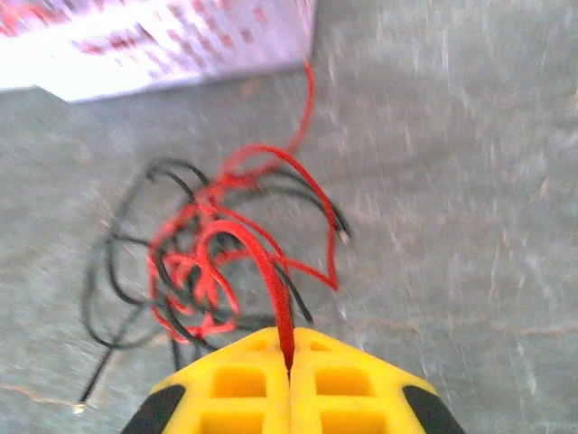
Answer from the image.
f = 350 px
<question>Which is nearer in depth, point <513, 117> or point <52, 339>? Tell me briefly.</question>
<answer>Should be point <513, 117>.</answer>
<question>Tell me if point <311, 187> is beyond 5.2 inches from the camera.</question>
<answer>yep</answer>
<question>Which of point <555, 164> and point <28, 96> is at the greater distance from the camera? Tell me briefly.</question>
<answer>Looks like point <28, 96>.</answer>
